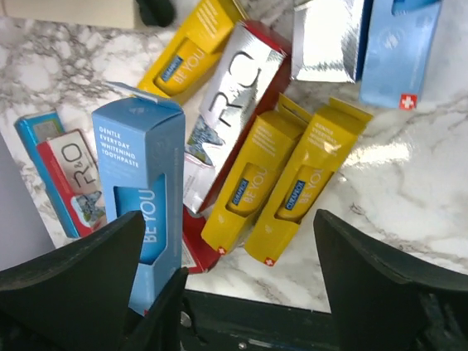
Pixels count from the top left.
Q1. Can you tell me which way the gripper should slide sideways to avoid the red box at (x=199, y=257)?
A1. Right

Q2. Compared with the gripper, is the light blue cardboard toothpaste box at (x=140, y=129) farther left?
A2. Yes

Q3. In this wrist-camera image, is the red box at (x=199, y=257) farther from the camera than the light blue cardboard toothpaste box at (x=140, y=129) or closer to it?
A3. Farther

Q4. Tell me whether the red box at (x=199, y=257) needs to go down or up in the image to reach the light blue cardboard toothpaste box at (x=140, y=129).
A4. Up

